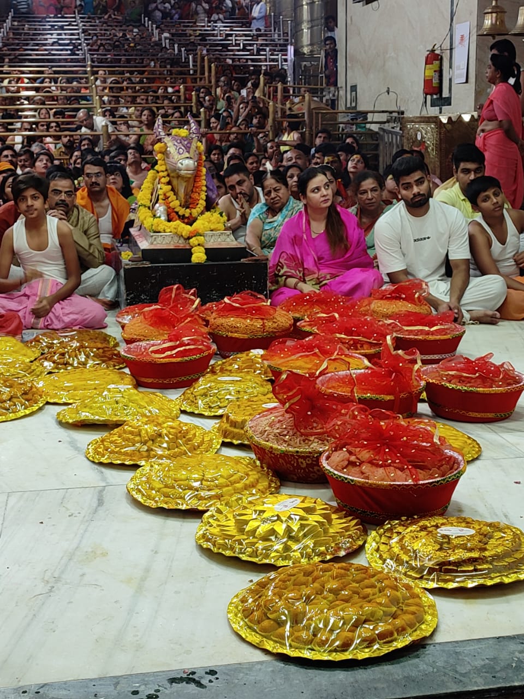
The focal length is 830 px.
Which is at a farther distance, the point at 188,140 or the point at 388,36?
the point at 388,36

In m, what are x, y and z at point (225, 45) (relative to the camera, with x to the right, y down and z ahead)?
(-0.78, -6.57, 17.97)

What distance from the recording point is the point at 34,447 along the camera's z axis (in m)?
2.79

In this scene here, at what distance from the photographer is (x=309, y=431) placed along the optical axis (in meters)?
2.33

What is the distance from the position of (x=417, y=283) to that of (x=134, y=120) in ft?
30.2

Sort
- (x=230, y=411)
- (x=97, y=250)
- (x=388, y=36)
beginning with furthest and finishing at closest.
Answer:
(x=388, y=36) → (x=97, y=250) → (x=230, y=411)

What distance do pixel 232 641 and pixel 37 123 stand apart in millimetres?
11701

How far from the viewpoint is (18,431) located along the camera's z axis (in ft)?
9.68

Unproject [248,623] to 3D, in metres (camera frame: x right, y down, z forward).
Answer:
(-0.03, 0.55, 1.67)

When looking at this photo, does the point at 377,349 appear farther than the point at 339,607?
Yes

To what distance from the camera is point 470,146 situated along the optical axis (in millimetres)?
5102

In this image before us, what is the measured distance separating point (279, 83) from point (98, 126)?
282 centimetres

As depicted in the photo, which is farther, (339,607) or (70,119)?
(70,119)

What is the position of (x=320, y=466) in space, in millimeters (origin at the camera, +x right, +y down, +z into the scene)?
(160, 317, 2262)

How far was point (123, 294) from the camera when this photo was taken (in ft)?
16.5

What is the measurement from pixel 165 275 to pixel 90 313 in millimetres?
479

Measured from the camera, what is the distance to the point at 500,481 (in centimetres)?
242

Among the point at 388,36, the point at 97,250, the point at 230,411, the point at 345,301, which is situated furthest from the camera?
the point at 388,36

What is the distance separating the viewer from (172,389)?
3406 mm

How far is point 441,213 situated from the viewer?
14.6 ft

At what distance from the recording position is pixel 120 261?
18.1 feet

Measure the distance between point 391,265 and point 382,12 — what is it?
8.80 m

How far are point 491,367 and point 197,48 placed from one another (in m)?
15.8
